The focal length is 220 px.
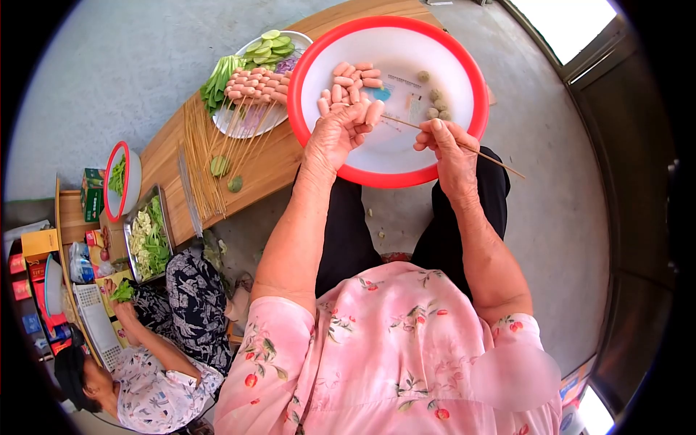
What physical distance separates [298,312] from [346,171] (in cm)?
22.5

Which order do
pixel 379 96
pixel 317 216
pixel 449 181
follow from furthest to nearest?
pixel 379 96, pixel 317 216, pixel 449 181

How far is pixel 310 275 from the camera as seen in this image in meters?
0.30

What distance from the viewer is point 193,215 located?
598 millimetres

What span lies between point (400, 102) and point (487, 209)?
0.30 meters

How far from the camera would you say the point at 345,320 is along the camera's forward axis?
26.9 centimetres

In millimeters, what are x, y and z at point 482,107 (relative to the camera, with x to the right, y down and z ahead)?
(243, -190, 298)

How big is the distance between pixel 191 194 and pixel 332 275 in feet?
1.78

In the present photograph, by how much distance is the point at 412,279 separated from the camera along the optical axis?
0.35m

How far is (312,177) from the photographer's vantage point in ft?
1.02

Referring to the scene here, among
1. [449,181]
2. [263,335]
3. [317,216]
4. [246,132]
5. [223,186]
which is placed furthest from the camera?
[223,186]

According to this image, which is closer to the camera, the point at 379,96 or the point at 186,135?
the point at 379,96

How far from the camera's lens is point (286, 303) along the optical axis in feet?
0.83

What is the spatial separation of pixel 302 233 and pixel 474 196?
241 millimetres

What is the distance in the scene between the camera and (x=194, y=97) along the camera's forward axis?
585 millimetres

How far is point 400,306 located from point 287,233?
0.19 m

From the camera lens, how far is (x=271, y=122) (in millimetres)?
500

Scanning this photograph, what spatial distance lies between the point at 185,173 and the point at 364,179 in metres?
0.62

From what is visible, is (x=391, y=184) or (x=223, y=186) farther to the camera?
(x=223, y=186)

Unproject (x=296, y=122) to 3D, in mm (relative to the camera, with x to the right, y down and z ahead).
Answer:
(-86, -174, 382)

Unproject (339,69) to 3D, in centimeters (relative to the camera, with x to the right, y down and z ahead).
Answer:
(-1.0, -33.5, 42.7)

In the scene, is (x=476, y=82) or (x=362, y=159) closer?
(x=476, y=82)

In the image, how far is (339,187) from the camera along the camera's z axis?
0.39m
